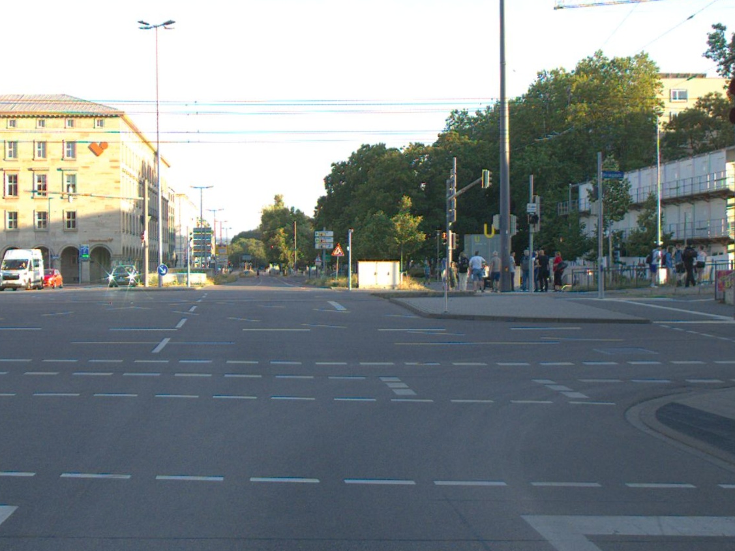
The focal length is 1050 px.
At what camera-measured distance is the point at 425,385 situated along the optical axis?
13.6 metres

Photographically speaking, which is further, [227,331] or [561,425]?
[227,331]

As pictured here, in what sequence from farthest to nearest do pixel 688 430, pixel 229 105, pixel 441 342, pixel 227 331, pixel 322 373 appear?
pixel 229 105
pixel 227 331
pixel 441 342
pixel 322 373
pixel 688 430

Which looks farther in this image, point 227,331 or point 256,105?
point 256,105

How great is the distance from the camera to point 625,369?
1592cm

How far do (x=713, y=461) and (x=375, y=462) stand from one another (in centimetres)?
282

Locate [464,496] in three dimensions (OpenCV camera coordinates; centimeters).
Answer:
(67, 147, 744)

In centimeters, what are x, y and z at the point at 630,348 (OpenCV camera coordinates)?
(453, 120, 1867)

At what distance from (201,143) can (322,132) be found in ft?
16.5

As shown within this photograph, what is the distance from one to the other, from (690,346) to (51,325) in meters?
13.7

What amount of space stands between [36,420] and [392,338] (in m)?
11.1

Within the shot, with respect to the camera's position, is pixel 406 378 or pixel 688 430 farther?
pixel 406 378

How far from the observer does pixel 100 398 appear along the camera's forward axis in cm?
1172

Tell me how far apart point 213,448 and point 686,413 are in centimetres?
552

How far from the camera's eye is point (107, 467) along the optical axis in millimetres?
7860

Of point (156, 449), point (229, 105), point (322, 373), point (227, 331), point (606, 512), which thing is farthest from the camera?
point (229, 105)

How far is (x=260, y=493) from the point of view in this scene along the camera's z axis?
23.9 ft

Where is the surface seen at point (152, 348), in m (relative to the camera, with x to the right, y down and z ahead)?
(-3.73, 1.21, 18.06)

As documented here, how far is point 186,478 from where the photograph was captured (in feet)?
25.2

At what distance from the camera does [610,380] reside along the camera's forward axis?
1465 centimetres

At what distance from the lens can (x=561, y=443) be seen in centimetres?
967

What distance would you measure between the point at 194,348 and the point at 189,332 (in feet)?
12.6

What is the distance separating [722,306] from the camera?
2993cm
